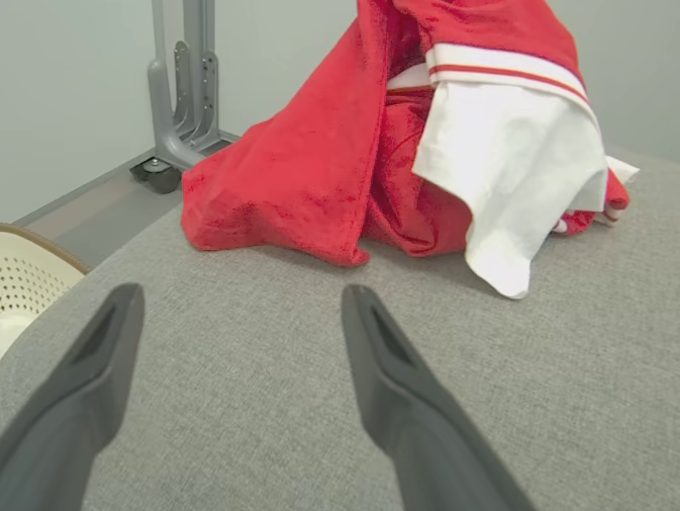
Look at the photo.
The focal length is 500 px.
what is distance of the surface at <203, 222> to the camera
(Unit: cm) 27.3 centimeters.
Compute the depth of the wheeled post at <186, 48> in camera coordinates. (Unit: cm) 83.8 centimeters.
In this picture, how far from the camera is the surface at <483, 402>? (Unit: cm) 22.8 centimeters.
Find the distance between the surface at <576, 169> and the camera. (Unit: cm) 28.7 centimeters.
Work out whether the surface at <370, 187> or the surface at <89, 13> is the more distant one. The surface at <89, 13>.
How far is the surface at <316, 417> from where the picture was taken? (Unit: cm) 21.1 centimeters.
